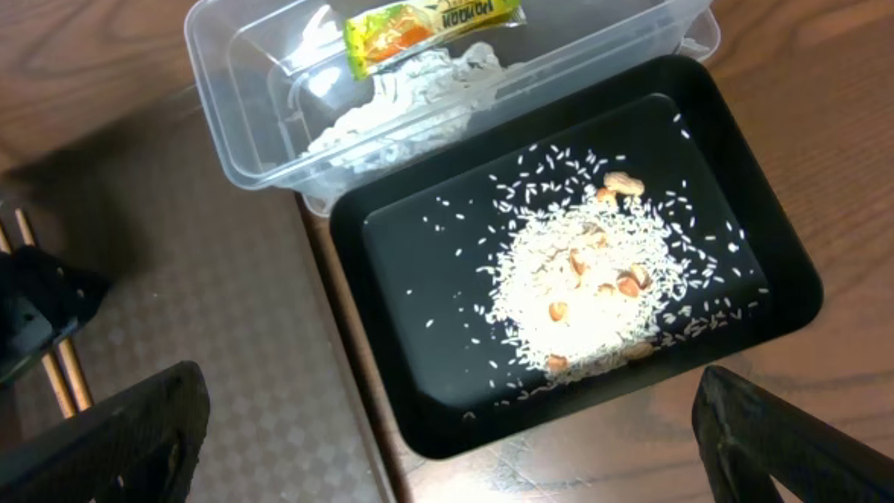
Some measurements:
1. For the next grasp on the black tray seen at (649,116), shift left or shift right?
Right
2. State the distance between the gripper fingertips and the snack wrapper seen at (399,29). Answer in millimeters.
325 mm
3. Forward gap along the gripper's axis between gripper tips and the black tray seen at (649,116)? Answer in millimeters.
286 mm
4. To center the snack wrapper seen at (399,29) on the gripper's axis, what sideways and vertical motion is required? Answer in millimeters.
Left 35 mm and up 53 mm
